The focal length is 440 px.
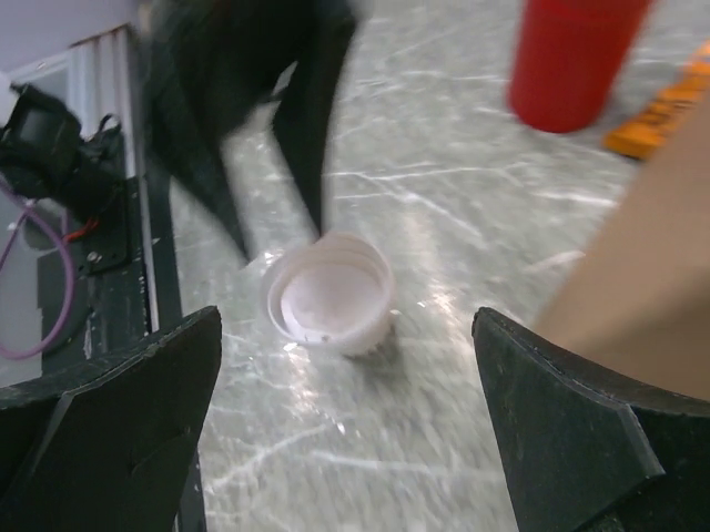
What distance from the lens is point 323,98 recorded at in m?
0.22

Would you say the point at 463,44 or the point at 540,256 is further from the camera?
the point at 463,44

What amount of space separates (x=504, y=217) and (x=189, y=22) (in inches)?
13.34

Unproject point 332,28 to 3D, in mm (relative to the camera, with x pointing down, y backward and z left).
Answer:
(-105, -193, 14)

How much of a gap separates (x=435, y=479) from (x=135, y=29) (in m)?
0.72

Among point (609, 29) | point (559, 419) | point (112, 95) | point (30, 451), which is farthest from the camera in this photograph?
point (112, 95)

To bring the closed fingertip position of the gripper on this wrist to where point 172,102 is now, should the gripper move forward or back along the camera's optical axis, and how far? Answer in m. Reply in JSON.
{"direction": "forward", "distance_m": 0.031}

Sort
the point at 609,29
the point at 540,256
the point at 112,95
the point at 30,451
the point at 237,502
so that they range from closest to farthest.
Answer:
1. the point at 30,451
2. the point at 609,29
3. the point at 237,502
4. the point at 540,256
5. the point at 112,95

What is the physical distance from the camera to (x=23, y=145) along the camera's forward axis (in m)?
0.39

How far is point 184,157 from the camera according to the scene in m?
0.21

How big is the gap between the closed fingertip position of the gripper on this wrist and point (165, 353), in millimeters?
61

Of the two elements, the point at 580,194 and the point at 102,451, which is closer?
the point at 102,451

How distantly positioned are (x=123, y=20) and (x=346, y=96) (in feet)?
1.26

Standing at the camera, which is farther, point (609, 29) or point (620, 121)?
point (620, 121)

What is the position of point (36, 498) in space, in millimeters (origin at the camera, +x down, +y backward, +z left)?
(37, -67, 51)

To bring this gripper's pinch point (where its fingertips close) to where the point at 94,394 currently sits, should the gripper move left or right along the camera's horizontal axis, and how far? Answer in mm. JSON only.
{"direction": "left", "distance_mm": 44}

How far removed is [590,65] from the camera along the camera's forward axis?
1.229 feet

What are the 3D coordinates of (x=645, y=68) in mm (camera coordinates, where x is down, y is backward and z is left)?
(-210, -463, -303)

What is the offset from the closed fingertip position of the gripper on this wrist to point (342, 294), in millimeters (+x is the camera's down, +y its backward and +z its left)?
(3, -158, 9)

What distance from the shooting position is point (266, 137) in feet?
1.70

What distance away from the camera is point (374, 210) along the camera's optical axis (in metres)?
0.46

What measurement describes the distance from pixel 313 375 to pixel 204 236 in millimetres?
201

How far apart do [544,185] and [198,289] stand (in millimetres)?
370

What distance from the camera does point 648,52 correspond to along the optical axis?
0.47 meters

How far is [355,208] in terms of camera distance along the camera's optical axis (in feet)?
1.51

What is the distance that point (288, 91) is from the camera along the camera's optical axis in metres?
0.23
